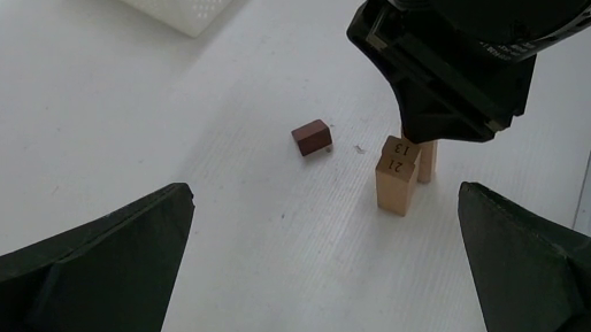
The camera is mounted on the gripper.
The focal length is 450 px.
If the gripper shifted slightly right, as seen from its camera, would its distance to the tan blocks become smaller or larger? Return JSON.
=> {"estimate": "smaller"}
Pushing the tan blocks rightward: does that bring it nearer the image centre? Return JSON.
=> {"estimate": "no"}
